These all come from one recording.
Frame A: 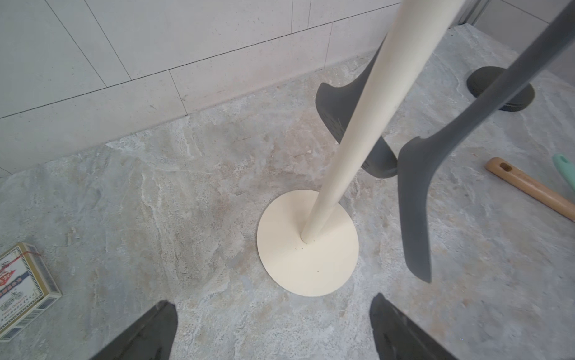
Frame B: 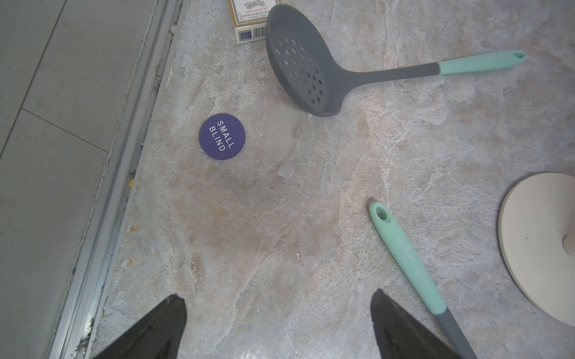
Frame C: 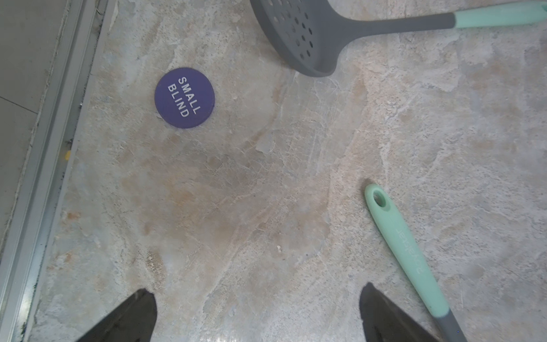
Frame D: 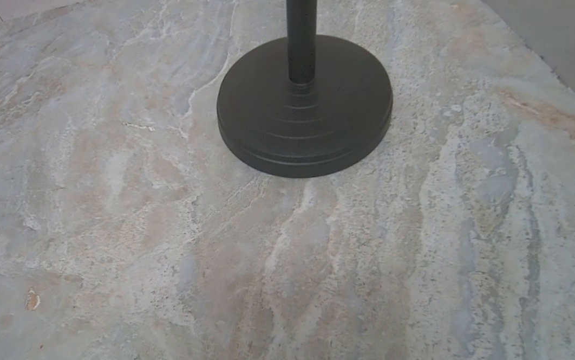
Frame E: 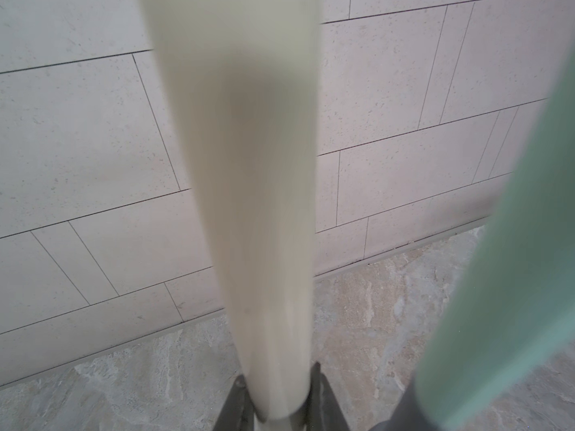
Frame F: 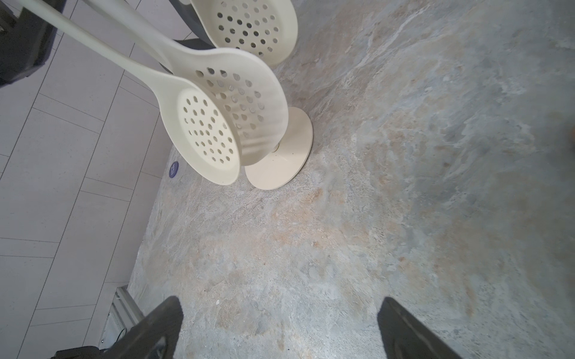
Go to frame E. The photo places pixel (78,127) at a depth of 27 cm.
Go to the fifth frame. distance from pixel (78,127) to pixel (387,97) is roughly 35 cm
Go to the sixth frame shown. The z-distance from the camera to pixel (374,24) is 29 cm.
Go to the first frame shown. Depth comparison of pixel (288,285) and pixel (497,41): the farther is pixel (497,41).
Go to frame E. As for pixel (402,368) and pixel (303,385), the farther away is pixel (402,368).
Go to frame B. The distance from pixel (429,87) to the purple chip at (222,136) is 24 cm.
